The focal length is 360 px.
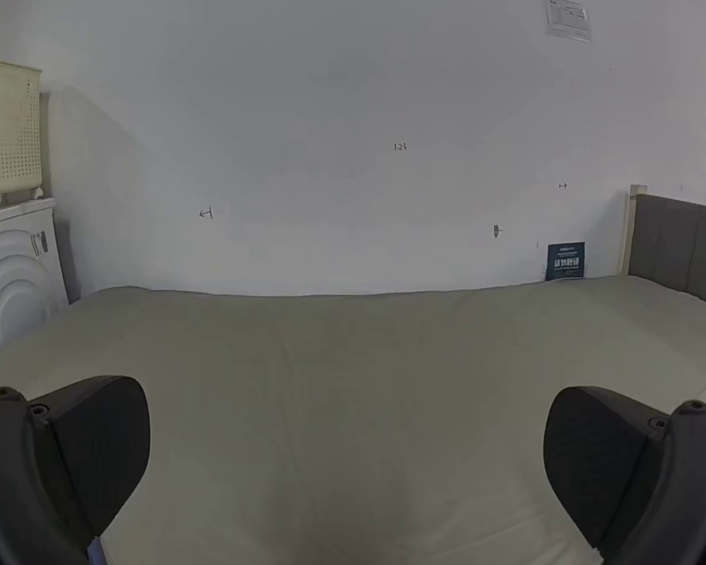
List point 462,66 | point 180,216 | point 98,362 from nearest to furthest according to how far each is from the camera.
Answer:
point 98,362
point 462,66
point 180,216

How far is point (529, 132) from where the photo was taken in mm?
1020

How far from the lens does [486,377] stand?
659 mm

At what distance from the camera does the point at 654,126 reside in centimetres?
100.1

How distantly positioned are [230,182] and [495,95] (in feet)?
3.000

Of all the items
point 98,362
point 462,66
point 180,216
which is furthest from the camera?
point 180,216

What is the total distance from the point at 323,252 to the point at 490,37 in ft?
2.997

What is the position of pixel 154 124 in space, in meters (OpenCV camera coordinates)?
(-0.672, -0.502, 0.976)

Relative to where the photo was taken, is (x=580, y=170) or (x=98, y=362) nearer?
(x=98, y=362)

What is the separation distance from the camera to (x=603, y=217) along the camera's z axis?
44.21 inches

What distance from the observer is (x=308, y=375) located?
27.65 inches

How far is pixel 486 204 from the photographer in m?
1.098

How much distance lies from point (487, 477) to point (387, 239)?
0.810 meters

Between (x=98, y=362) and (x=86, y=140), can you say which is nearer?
(x=98, y=362)

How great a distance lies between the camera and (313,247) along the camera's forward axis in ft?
3.696

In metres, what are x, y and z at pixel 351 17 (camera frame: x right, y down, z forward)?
(-0.004, -0.813, 0.884)

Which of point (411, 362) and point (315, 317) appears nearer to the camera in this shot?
point (411, 362)

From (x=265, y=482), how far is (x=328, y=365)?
0.318m

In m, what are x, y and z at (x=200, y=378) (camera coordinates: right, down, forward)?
(-0.306, 0.204, 0.668)

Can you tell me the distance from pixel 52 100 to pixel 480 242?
170.5 centimetres

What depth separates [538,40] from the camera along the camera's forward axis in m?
0.908

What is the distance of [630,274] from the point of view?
1083mm

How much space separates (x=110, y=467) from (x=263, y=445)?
49.0 centimetres
